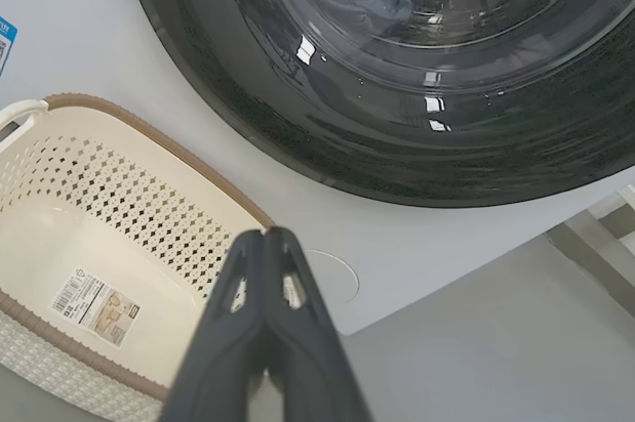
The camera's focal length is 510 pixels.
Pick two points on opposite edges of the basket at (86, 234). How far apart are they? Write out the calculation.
Actual span ≈ 23.8 cm
Endpoints: (9, 367), (150, 127)
Span in pixels = sqrt((150 - 9)^2 + (367 - 127)^2) = 278 px
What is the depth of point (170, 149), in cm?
51.0
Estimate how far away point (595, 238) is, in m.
1.40
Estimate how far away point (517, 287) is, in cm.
111.6
